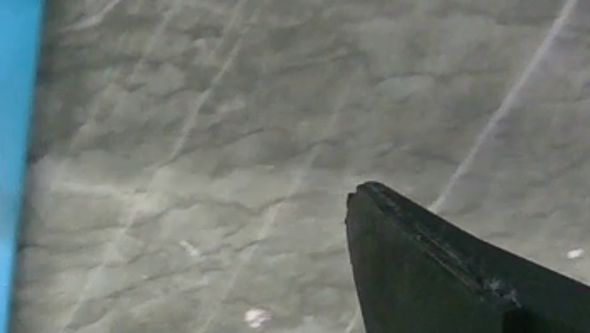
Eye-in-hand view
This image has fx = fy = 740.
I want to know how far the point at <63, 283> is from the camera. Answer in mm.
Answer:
Around 195 millimetres.
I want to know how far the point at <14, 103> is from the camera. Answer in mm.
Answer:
Around 175 millimetres.
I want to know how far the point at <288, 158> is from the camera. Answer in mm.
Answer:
Around 202 millimetres.
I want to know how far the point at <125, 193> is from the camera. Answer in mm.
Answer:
Around 192 millimetres.
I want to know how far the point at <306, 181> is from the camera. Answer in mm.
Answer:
Around 206 millimetres.
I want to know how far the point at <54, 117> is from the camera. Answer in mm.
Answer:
Around 180 millimetres.
